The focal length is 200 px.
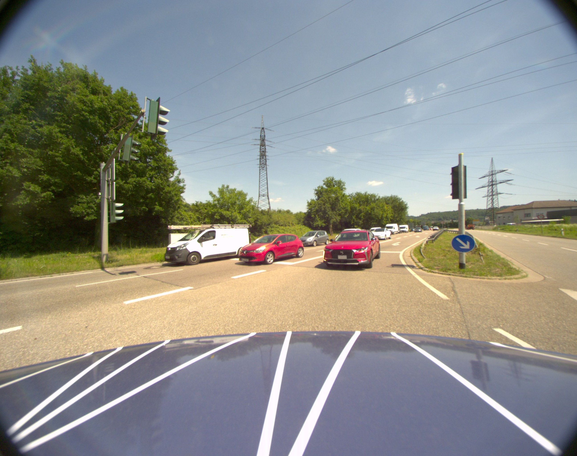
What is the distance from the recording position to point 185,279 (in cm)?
779

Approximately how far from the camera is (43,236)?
16746 millimetres

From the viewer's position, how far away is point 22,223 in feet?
49.6

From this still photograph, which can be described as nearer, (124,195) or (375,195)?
(124,195)

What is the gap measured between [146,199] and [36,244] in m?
8.12

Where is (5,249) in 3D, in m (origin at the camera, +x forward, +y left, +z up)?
(13.85, 19.46, -1.31)

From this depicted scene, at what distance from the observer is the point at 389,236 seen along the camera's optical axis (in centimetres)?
2811

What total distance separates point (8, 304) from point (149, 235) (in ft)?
60.2

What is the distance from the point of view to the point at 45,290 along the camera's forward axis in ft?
22.4

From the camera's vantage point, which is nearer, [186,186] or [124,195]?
[124,195]

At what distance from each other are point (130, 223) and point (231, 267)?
19.3 meters

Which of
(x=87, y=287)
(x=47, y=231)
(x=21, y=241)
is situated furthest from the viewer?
(x=47, y=231)

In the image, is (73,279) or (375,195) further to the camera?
(375,195)

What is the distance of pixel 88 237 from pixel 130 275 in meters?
16.7

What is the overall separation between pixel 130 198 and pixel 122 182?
1.43 meters

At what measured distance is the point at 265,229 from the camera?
33.0 metres

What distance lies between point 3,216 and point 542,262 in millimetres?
31382

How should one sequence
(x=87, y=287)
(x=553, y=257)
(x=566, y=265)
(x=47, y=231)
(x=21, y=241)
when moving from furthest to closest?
(x=47, y=231), (x=21, y=241), (x=553, y=257), (x=566, y=265), (x=87, y=287)

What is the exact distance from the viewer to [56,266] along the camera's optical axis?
1023cm

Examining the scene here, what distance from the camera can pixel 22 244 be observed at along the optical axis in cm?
1451

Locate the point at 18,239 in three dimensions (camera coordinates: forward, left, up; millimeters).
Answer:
(14024, 18777, -632)

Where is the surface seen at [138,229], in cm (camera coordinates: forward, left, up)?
(2163, 1617, 14)

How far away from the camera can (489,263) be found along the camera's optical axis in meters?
7.82
